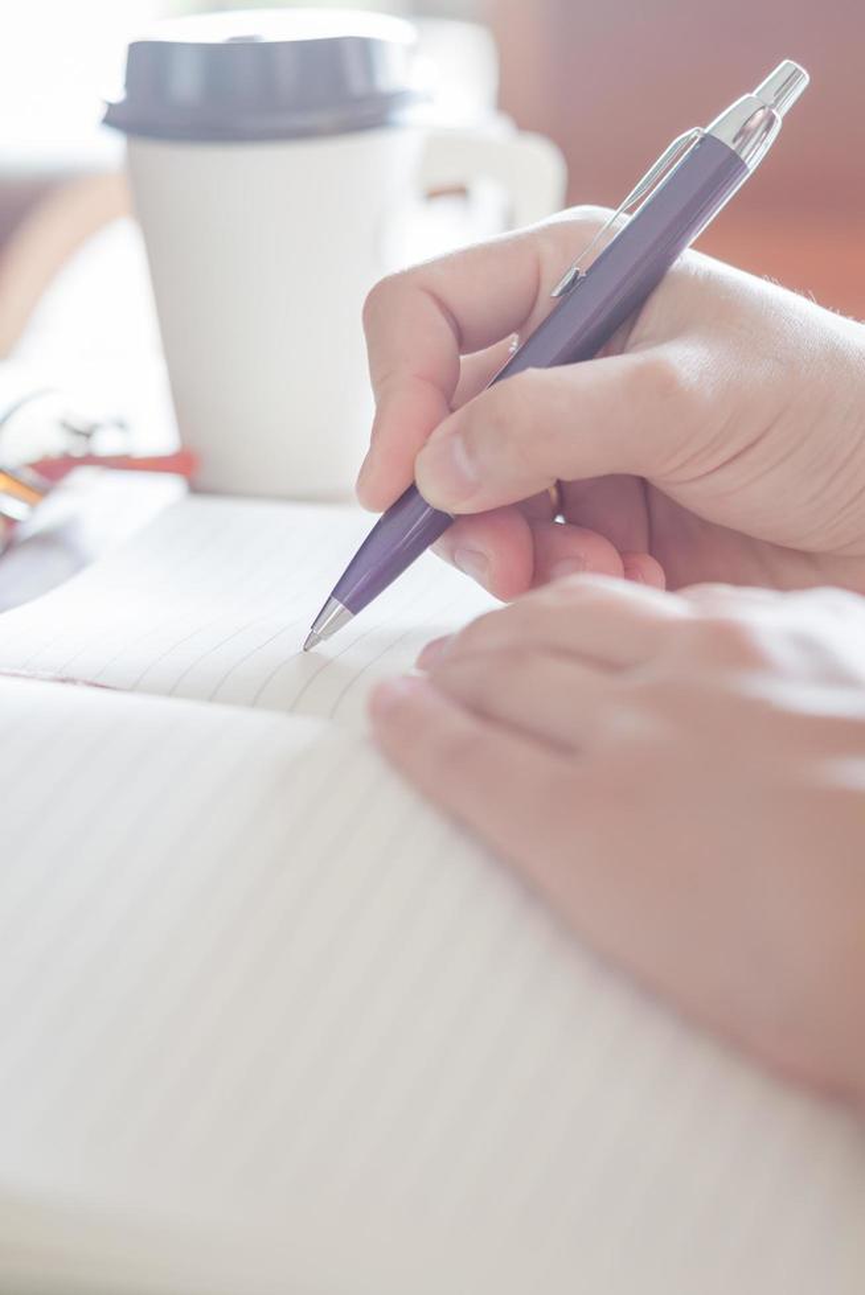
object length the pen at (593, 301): 14.7 centimetres.
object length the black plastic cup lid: 7.1 centimetres.
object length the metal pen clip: 4.4 centimetres.
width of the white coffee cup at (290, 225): 10.0 centimetres.
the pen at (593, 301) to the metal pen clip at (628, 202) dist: 2.7 centimetres.
